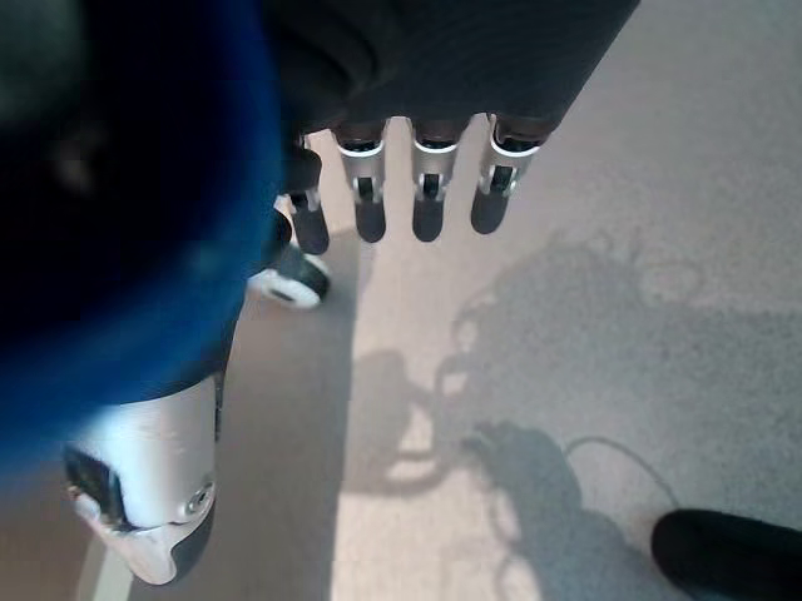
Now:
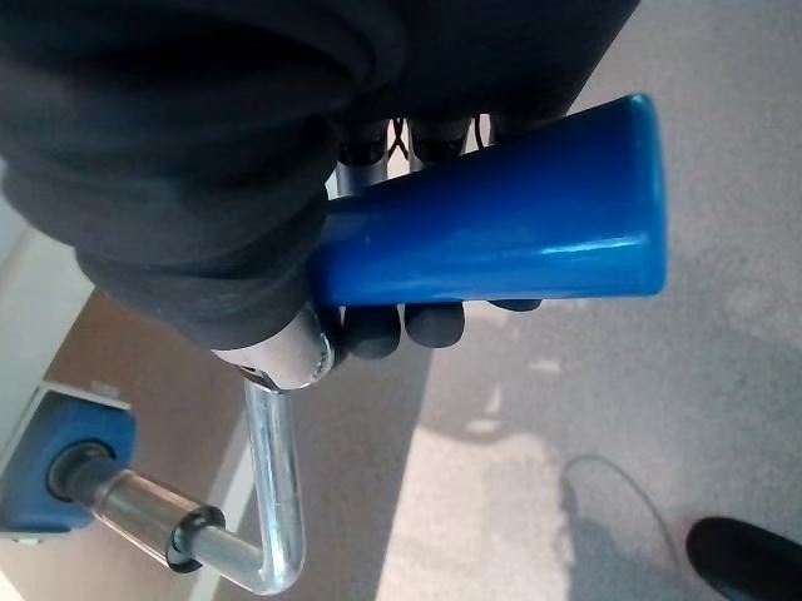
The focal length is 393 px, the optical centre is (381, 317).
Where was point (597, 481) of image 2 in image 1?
[544, 496]
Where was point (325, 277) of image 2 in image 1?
moved
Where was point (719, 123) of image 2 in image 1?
[587, 101]
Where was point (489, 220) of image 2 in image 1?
moved
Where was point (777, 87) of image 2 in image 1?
[634, 57]
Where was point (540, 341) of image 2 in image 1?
[459, 350]
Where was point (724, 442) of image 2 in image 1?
[664, 422]
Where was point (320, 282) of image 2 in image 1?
moved
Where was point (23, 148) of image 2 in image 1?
out of view
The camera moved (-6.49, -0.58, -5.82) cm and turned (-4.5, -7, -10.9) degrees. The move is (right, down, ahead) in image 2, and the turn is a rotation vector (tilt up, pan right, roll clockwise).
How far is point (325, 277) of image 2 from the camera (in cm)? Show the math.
Match in image 1: it moved, so can't triangulate
Depth ≈ 10.5 cm
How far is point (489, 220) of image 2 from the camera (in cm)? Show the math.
Match in image 1: it moved, so can't triangulate
Depth ≈ 8.0 cm
